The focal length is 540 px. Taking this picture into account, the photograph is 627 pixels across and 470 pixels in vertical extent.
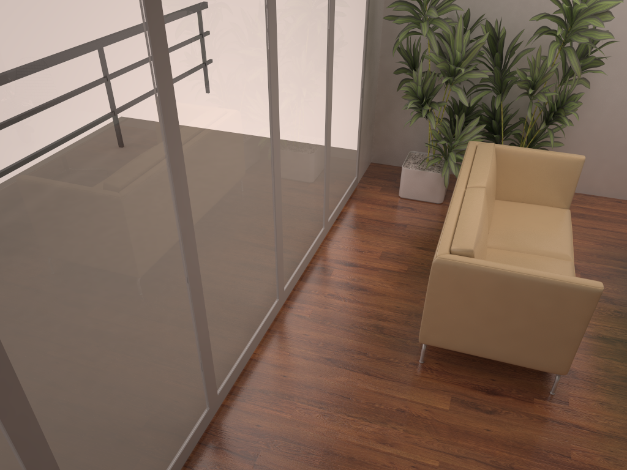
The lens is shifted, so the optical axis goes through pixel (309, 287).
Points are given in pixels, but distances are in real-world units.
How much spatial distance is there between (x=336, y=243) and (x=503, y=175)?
1.43 meters

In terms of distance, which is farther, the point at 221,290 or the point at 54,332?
the point at 221,290

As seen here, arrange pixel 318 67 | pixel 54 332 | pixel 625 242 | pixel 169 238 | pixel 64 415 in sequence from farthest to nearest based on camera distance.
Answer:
pixel 625 242, pixel 318 67, pixel 169 238, pixel 64 415, pixel 54 332

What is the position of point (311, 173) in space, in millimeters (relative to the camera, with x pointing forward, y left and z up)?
(3874, -18, 817)

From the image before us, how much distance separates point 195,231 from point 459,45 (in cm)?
288

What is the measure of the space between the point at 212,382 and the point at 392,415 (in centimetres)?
103

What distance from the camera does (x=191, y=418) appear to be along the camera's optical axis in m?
2.78

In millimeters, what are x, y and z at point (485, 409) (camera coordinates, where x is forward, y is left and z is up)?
(3120, -1017, -706)

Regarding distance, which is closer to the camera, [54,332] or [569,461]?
[54,332]

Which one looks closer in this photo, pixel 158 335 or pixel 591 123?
pixel 158 335

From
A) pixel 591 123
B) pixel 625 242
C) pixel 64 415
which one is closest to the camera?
pixel 64 415

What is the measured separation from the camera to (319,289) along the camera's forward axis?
4019 mm

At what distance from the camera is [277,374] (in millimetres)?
3333

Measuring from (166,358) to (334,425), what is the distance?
110 cm

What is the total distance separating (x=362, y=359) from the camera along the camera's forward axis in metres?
3.44

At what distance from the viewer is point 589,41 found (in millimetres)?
3933

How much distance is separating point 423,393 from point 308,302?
43.6 inches

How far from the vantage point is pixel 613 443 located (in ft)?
9.63

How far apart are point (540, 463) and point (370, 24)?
3700mm

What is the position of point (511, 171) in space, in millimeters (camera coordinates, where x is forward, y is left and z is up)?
(4215, -1576, 904)

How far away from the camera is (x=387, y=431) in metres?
2.99

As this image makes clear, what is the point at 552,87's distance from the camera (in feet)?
15.9

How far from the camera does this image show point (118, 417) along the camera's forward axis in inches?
83.7
